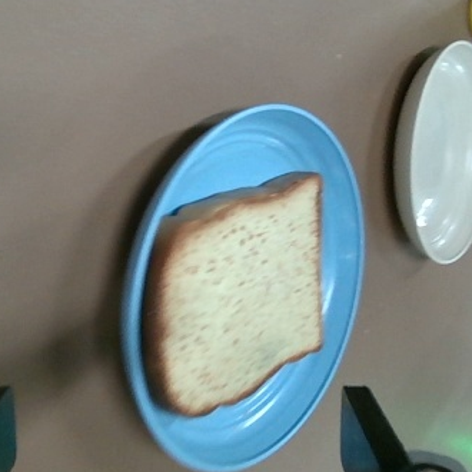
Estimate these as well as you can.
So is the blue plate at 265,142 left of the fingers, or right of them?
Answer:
right
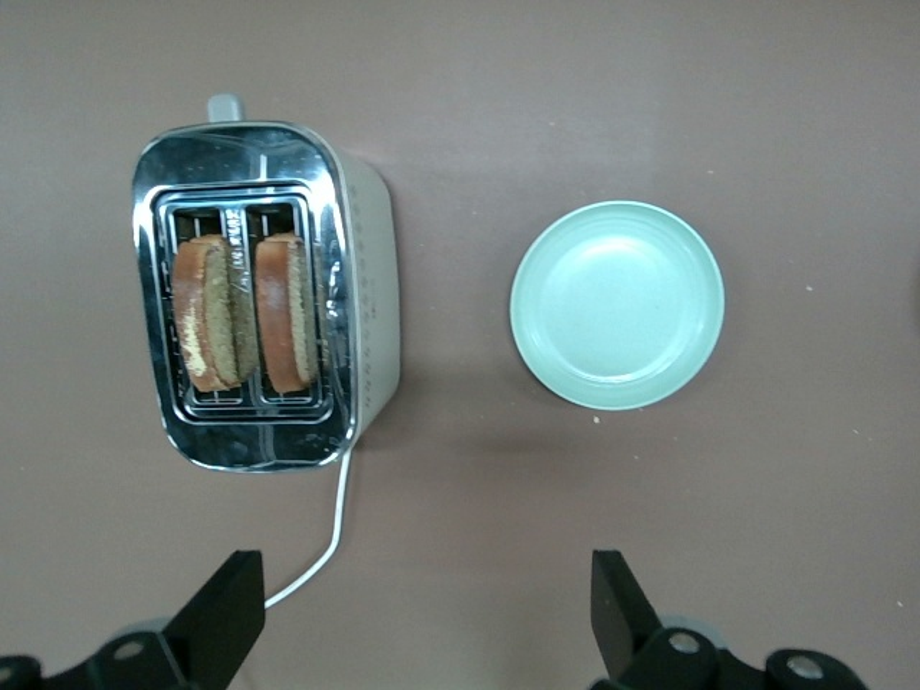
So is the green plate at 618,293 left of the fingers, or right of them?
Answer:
right
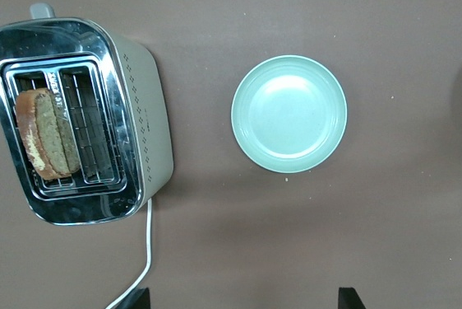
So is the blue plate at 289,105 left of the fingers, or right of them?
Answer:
right
